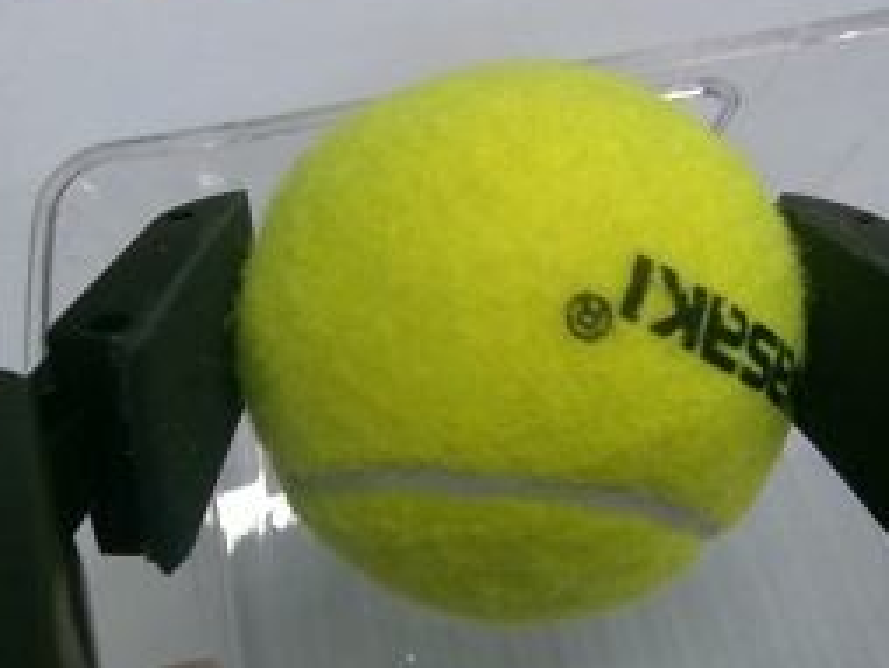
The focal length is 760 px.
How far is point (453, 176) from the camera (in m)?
0.08
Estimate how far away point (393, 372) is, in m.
0.08
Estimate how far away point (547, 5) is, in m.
0.23
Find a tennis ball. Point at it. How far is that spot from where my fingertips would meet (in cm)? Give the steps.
Where the fingertips would meet: pixel (495, 278), depth ~ 10.8 cm
Tennis ball: pixel (519, 313), depth ~ 7.7 cm
Ahead = object depth - fingertip depth = 7.7 - 10.8 = -3.1 cm
Right of the fingertips ~ 0.1 cm
Down from the fingertips ~ 0.5 cm
Distance = sqrt(ahead**2 + right**2 + down**2) = sqrt((-3.1)**2 + 0.1**2 + 0.5**2) = 3.1 cm
